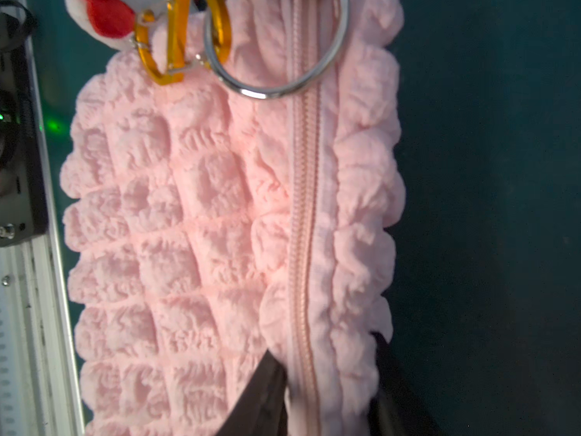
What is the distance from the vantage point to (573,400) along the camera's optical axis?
9.8 cm

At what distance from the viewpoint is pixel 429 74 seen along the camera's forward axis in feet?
0.383

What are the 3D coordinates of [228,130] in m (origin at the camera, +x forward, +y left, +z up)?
(0.096, 0.022, 0.030)

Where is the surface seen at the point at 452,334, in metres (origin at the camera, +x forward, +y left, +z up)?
(0.117, -0.076, -0.051)

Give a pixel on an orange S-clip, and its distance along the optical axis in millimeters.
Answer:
(179,39), 87 millimeters

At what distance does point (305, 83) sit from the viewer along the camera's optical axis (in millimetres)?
67

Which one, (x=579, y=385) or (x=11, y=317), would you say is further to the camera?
(x=11, y=317)

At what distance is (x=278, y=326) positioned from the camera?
0.076 meters

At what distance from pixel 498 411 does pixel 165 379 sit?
0.146 metres

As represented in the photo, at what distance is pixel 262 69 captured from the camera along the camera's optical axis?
77 millimetres

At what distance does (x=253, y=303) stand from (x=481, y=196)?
107 mm

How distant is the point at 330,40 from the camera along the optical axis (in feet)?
0.224

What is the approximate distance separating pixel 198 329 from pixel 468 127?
0.141 meters

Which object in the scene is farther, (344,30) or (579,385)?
(579,385)

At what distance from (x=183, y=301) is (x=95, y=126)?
0.271 ft

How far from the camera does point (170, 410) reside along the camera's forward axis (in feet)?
0.381

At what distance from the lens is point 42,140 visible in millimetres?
258

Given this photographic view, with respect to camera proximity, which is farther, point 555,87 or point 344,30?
point 555,87

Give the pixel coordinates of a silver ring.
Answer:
[280,68]
